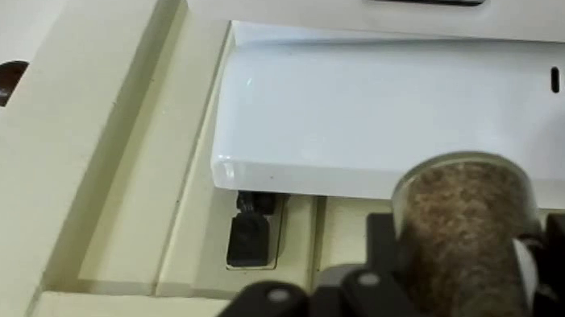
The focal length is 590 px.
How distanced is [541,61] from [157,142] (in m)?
0.302

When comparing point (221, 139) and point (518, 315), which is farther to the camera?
point (221, 139)

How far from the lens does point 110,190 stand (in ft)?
1.545

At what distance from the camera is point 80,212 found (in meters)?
0.443

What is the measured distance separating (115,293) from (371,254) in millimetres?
308

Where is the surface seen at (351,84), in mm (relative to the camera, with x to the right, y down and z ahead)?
(48, -51, 408)

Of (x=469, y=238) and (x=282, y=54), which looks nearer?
(x=469, y=238)

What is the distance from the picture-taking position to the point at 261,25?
0.417 meters

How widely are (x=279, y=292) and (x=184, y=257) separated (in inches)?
12.24

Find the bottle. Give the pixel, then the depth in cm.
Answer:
(471,263), 14.1 cm

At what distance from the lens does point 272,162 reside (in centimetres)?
39.3

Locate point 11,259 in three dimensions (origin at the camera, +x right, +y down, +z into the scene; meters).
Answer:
(-0.177, 0.068, 0.416)

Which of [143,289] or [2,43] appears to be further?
[2,43]

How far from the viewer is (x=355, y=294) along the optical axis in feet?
0.387

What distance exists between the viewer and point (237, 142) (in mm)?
401

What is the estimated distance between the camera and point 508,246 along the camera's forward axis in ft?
0.472

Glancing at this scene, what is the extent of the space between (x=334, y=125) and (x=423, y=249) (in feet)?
0.828

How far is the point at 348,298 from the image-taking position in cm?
11.7
